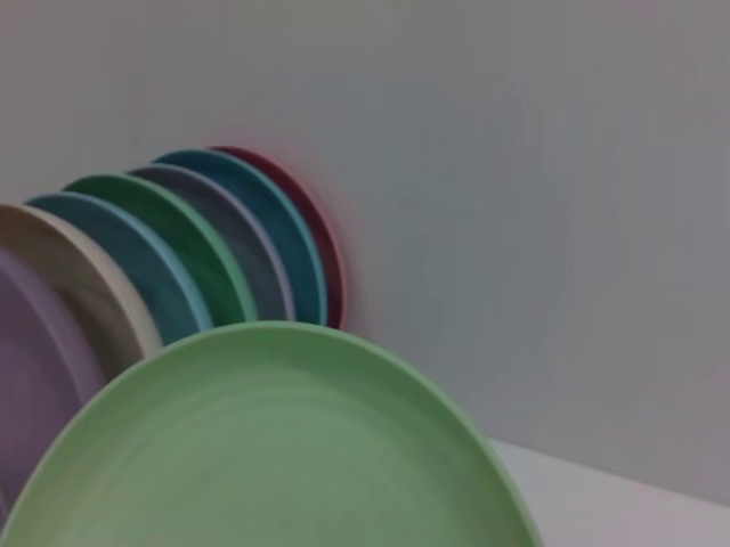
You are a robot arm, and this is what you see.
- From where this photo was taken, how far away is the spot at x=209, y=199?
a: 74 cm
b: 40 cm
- b: 40 cm
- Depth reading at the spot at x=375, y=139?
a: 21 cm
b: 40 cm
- b: 40 cm
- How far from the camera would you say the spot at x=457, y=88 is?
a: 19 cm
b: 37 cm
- b: 37 cm
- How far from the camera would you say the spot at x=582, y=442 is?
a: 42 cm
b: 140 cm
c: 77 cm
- a: 42 cm
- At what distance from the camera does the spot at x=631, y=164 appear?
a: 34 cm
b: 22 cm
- a: 34 cm
